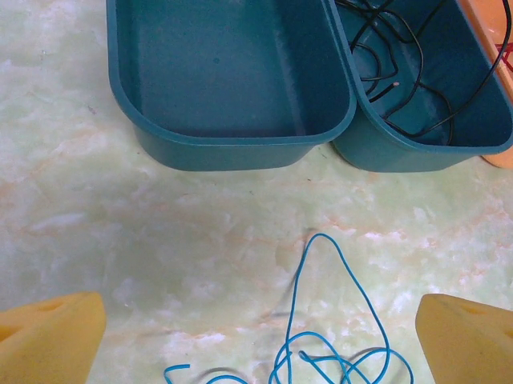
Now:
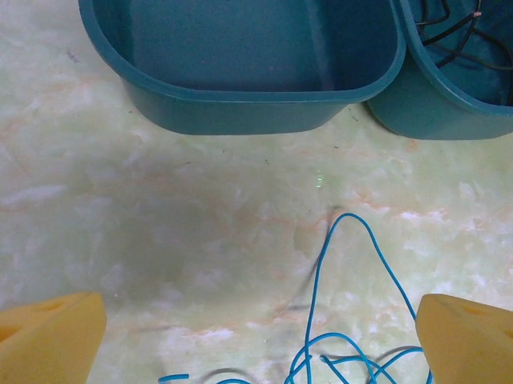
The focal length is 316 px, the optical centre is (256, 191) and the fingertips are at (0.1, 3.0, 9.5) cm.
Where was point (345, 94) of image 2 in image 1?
[311, 138]
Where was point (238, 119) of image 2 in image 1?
[227, 158]
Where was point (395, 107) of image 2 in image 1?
[354, 147]
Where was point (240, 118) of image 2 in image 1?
[229, 157]
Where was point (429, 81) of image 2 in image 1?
[375, 128]
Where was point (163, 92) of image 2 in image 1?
[167, 137]
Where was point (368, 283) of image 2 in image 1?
[339, 293]
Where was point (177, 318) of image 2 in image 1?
[177, 324]
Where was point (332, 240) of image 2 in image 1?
[307, 257]
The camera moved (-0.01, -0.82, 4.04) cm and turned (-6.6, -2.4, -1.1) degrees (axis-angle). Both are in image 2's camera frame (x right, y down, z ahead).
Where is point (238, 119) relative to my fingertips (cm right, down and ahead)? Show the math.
Same point in image 1: (227, 158)
Lens distortion: small
Without the rotation = (227, 158) rotated by (6.6, 2.4, 1.1) degrees = (241, 120)
Shift in x = 241 - 238 = 3 px, too small to triangulate
Estimated depth ≈ 16.6 cm
Right of the camera = (x - centre x) · depth / focal length = (238 - 256) · 16.6 / 316 = -0.9 cm
Down from the camera = (y - centre y) · depth / focal length = (119 - 191) · 16.6 / 316 = -3.8 cm
From the fingertips = (right, down, depth) - fingertips = (-0.9, -3.8, 16.6) - (0.1, 3.0, 9.5) = (-1.0, -6.8, 7.1) cm
Would closing now pinch that exact spot? no
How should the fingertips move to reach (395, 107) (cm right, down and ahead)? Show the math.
Same point in image 1: (354, 147)
Lens distortion: small
Without the rotation = (354, 147) rotated by (6.6, 2.4, 1.1) degrees = (372, 110)
Shift in x = 372 - 395 = -23 px
Pixels from centre = 372 - 256 = 116 px
Depth = (focal length · move right - pixels from centre · move ahead) / shift = (316 · (-0.01) - 116 · 4.04) / (-23) = (-3.16 - 468.64) / (-23) = -471.8 / (-23) = 20.5 cm
Right of the camera = (x - centre x) · depth / focal length = (395 - 256) · 20.5 / 316 = 9.0 cm
Down from the camera = (y - centre y) · depth / focal length = (107 - 191) · 20.5 / 316 = -5.4 cm
From the fingertips = (right, down, depth) - fingertips = (9.0, -5.4, 20.5) - (0.1, 3.0, 9.5) = (8.9, -8.4, 11.0) cm
Would closing now pinch that exact spot? no
